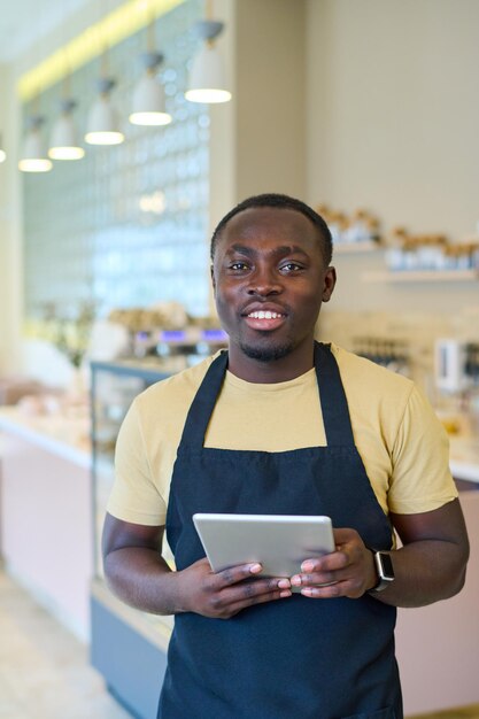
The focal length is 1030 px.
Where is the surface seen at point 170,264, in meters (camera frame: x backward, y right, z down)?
(-7.21, -0.48, -0.66)

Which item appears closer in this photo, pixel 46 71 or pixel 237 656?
pixel 237 656

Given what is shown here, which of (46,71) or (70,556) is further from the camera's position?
(46,71)

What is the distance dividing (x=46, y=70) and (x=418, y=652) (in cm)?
734

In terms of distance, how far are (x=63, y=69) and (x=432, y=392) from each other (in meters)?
5.17

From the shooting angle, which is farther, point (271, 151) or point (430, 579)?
point (271, 151)

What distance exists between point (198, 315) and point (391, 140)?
1803mm

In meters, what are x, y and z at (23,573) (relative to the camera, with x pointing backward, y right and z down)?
(-5.36, -1.13, 1.12)

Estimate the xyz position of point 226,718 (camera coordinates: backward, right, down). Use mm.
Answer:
(-1491, -18, 521)

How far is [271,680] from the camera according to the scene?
4.80 ft

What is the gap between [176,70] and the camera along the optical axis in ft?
22.8

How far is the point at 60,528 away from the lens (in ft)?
15.2

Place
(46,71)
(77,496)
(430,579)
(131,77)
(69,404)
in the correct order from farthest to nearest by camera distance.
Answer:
(46,71) > (131,77) > (69,404) > (77,496) > (430,579)

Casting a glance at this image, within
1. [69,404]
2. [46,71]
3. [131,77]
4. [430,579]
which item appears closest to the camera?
[430,579]

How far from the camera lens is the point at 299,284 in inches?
56.8

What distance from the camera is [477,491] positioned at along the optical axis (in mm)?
3605

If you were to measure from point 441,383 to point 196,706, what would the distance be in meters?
3.57

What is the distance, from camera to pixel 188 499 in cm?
148

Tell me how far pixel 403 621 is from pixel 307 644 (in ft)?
5.56

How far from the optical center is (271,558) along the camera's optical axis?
4.45 ft

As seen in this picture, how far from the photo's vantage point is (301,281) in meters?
1.44

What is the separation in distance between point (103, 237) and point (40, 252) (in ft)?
4.93

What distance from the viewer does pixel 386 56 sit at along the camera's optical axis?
5.73 metres
